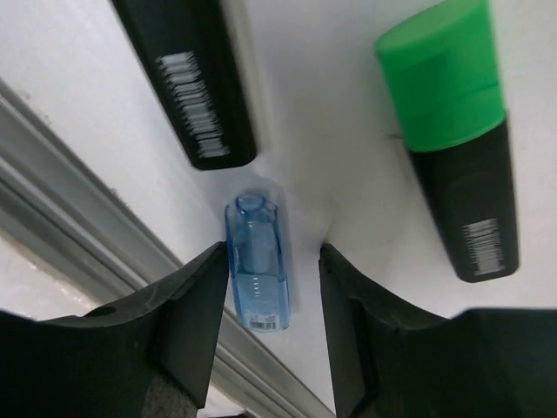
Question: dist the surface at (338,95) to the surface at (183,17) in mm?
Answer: 47 mm

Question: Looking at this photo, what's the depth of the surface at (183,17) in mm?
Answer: 79 mm

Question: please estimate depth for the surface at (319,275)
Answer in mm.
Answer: 147 mm

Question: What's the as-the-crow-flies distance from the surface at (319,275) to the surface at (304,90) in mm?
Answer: 79 mm

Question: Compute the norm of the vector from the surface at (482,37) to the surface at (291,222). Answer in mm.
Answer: 88 mm

